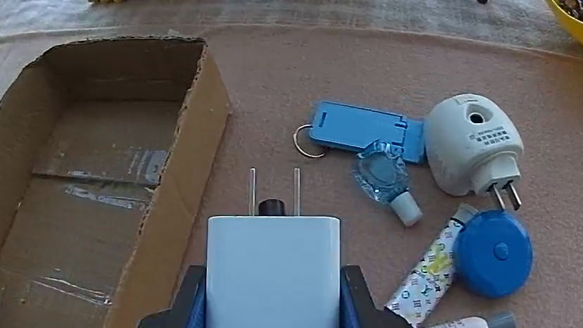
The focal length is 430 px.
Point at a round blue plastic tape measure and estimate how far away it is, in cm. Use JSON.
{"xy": [494, 247], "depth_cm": 21.1}
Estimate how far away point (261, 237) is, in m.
0.11
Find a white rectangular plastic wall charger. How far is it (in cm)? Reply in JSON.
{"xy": [271, 269], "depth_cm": 10.8}
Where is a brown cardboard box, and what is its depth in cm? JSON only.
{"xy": [72, 203], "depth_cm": 29.2}
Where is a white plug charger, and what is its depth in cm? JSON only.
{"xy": [475, 148], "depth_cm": 21.3}
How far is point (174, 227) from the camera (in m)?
0.24
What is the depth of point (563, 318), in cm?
19.7
